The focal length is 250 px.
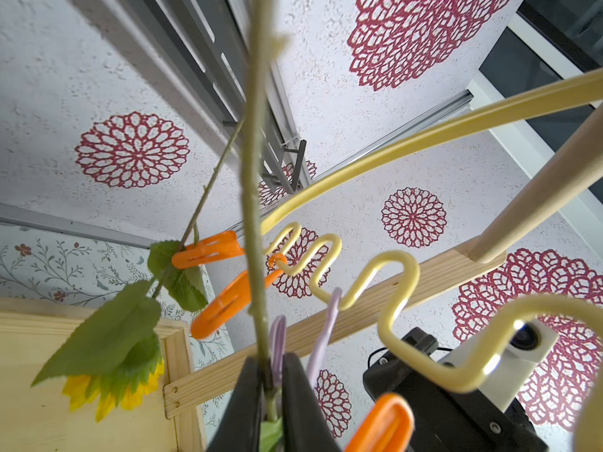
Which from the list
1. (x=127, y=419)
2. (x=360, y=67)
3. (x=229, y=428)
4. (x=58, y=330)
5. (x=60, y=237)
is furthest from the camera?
(x=360, y=67)

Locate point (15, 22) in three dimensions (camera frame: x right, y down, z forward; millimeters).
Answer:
(-262, -176, 206)

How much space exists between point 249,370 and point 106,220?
0.56 m

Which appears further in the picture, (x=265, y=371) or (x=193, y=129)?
(x=193, y=129)

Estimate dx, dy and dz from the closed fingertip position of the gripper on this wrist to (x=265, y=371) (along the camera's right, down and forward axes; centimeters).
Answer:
(-0.1, -1.4, -2.9)

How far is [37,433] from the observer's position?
0.818ft

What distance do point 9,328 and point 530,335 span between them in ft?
1.69

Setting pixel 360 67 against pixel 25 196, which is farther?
pixel 360 67

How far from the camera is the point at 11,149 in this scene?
290 mm

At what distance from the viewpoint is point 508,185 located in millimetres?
750

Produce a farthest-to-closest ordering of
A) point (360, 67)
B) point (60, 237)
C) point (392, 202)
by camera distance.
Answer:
point (392, 202)
point (360, 67)
point (60, 237)

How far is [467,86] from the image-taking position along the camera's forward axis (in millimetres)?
783

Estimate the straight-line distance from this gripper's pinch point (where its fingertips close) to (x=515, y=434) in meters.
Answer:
0.20

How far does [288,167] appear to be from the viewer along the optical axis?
1.866ft

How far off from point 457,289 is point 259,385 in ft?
2.53

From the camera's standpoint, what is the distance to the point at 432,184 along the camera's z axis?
0.78m

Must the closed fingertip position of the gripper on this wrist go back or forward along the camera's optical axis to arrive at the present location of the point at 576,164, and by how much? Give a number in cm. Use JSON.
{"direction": "forward", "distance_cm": 9.6}

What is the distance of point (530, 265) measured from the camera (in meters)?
0.70

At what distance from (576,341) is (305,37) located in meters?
0.85

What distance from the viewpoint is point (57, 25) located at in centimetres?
22.3

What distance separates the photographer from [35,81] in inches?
9.83

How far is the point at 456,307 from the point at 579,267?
0.29 m

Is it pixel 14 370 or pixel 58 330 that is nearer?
pixel 14 370

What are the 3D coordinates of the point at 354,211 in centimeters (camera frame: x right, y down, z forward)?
(15.9, -4.4, 80.4)

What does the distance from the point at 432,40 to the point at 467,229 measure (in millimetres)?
459

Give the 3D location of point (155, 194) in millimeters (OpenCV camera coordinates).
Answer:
(-308, -63, 506)

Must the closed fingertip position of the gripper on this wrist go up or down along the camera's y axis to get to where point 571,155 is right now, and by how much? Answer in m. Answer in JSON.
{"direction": "up", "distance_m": 0.095}
